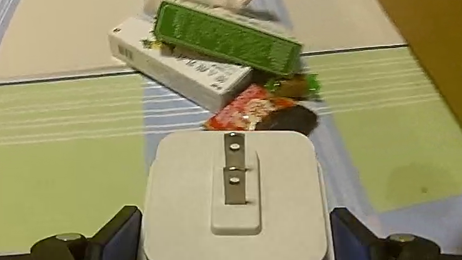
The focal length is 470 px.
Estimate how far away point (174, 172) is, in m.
0.144
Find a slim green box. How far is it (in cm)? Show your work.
Location: (192, 26)
Edges: (156, 16), (300, 55)
Size in pixels = sqrt((300 - 156)^2 + (55 - 16)^2) = 149 px
Physical size: about 11.5 cm
Depth = focal length * physical size / size in pixels = 470 * 11.5 / 149 = 36.3 cm
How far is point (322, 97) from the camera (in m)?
0.379
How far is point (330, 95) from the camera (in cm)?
38.1
